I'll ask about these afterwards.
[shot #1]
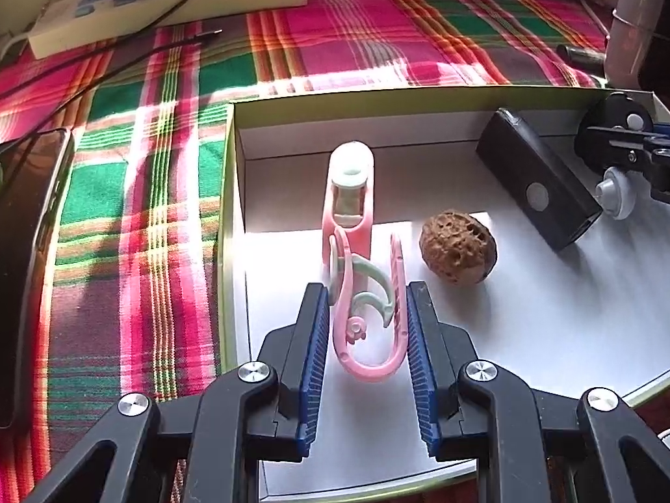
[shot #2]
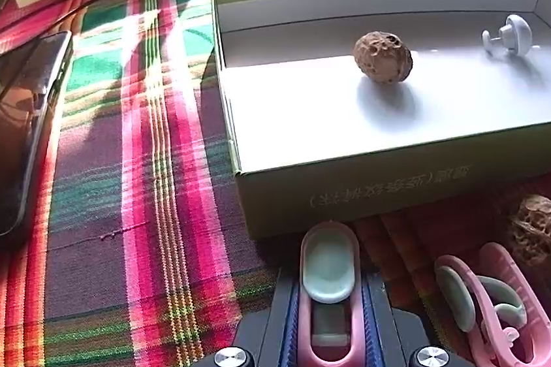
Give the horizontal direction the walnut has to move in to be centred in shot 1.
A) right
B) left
B
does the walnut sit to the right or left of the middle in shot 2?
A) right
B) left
A
